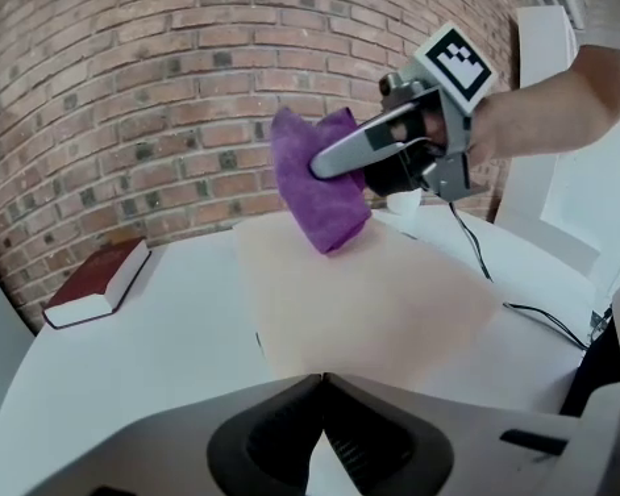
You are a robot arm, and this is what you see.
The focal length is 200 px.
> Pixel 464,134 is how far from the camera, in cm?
Approx. 13.6 cm.
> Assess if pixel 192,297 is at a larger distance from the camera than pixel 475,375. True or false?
True.
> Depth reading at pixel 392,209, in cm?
Approx. 60.6 cm.
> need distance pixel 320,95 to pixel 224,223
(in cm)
Approx. 41.6 cm.
